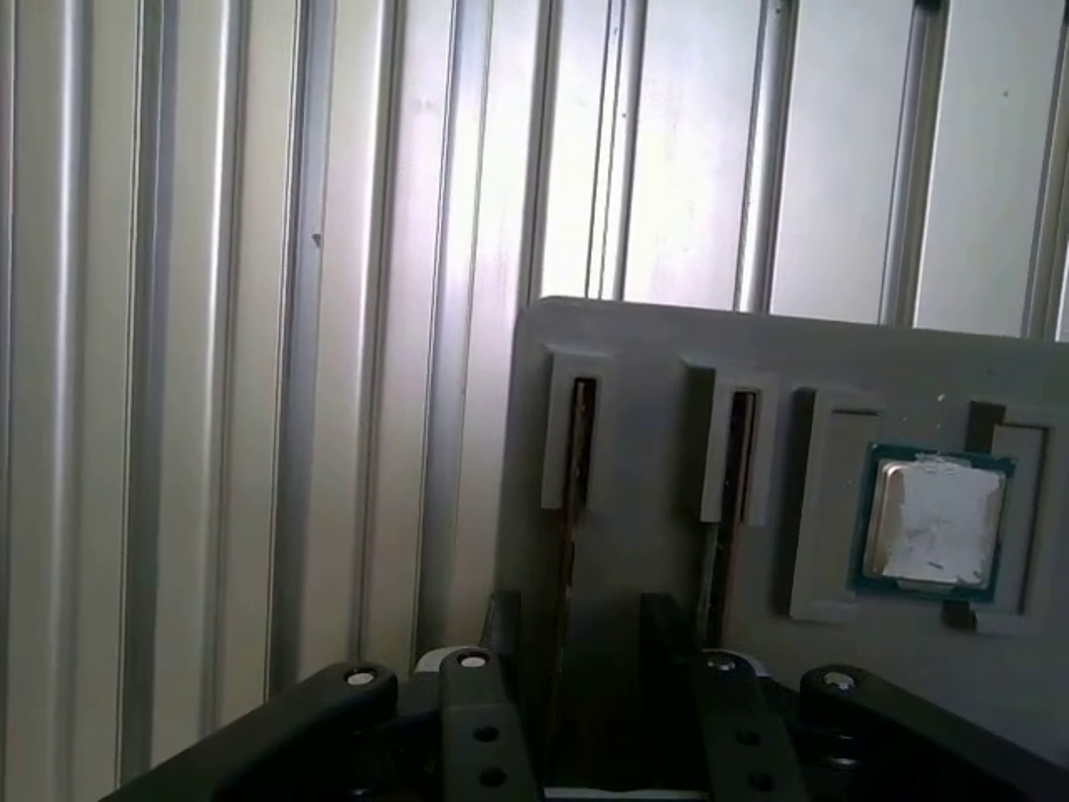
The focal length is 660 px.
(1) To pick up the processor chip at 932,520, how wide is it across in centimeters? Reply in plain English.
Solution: The span of the processor chip at 932,520 from edge to edge is 3.5 centimetres.
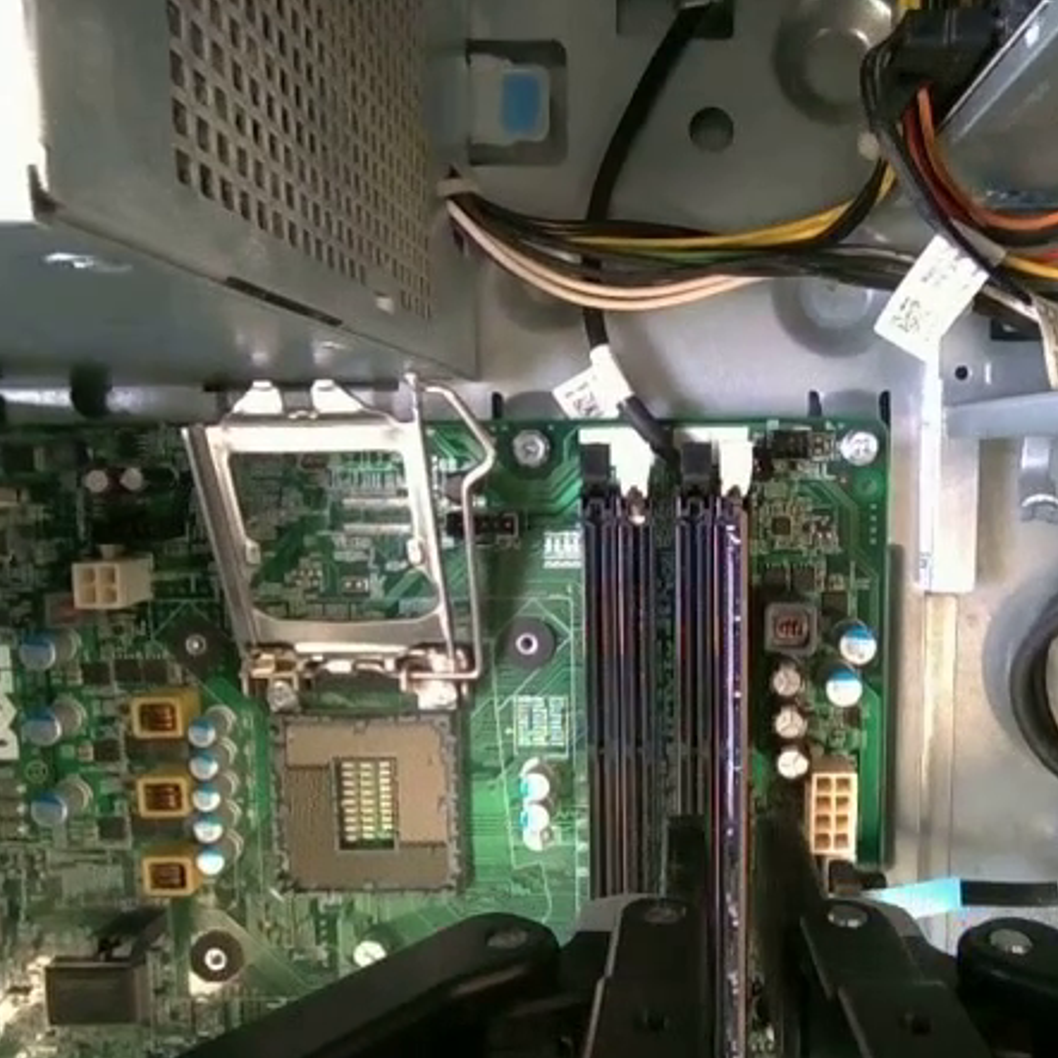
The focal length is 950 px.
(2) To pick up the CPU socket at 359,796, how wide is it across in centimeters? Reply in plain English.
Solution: The span of the CPU socket at 359,796 from edge to edge is 4.0 centimetres.
